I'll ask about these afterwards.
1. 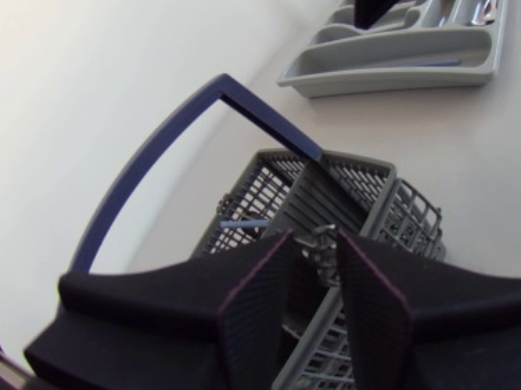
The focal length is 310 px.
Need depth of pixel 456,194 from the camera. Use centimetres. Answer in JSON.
{"value_cm": 24.0}
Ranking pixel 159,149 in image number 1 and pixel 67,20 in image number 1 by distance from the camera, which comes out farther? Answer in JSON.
{"value": "pixel 67,20 in image number 1"}
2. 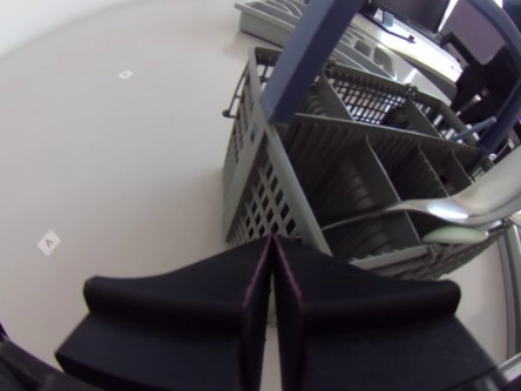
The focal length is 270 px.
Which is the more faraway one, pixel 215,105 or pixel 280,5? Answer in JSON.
{"value": "pixel 280,5"}
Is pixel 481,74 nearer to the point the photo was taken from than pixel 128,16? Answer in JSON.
{"value": true}
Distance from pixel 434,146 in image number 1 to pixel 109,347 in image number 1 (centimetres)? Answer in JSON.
{"value_cm": 32.4}
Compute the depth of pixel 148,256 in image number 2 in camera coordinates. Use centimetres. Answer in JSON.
{"value_cm": 17.7}
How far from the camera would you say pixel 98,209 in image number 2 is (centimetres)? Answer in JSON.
{"value_cm": 18.3}
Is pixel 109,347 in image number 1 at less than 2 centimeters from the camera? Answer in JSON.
{"value": false}
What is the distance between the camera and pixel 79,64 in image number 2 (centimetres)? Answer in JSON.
{"value_cm": 27.8}
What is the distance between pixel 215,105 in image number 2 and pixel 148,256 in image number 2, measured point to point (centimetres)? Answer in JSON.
{"value_cm": 19.3}
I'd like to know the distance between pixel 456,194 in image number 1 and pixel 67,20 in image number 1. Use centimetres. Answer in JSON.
{"value_cm": 79.0}
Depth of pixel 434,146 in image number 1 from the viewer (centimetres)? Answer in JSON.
{"value_cm": 28.4}
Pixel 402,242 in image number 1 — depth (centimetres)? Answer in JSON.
{"value_cm": 17.7}
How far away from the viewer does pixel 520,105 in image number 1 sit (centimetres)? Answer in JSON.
{"value_cm": 22.1}
